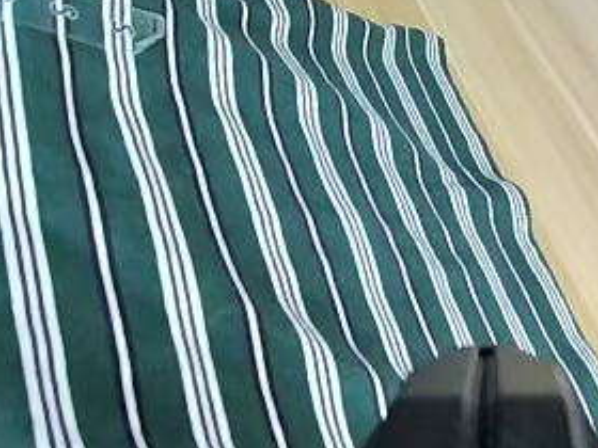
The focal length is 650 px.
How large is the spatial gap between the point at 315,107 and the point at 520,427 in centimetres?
27.0

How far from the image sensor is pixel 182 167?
0.253 meters

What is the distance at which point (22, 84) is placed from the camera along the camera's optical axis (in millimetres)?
242

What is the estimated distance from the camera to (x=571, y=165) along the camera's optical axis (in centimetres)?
42.9

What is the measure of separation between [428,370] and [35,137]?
186mm

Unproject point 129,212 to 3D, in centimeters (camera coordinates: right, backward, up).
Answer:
(-5.3, -22.6, 0.3)

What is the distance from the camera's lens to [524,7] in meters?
0.547

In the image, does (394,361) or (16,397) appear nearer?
(16,397)

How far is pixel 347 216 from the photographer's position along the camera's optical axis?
28.3 centimetres

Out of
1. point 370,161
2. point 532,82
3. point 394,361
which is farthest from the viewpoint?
point 532,82

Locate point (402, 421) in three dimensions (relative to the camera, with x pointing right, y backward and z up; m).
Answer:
(0.011, -0.068, -0.022)

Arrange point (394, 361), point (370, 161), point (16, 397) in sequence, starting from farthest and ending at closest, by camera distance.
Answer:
1. point (370, 161)
2. point (394, 361)
3. point (16, 397)

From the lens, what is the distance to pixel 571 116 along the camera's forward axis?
0.475 metres

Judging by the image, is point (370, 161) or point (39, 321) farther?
point (370, 161)

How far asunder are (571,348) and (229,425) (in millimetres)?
189

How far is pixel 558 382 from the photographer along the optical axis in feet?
0.233

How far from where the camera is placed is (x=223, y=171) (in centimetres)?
26.3

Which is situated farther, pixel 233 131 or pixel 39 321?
pixel 233 131

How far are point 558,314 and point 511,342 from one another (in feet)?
0.165

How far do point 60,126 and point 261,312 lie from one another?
8.9 cm

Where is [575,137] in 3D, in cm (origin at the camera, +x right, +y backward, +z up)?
(20.0, -45.8, 6.5)

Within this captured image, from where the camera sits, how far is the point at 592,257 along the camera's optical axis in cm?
37.0

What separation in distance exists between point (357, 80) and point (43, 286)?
0.218m
